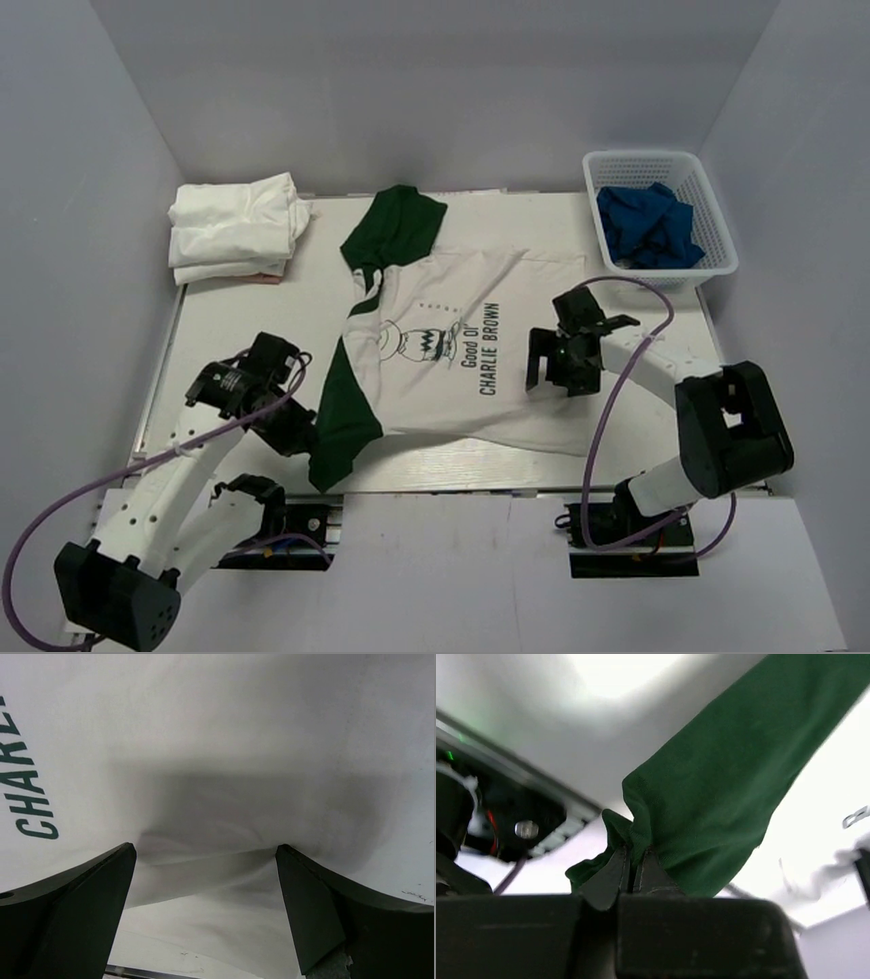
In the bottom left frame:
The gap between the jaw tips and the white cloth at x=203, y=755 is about 54 millimeters.
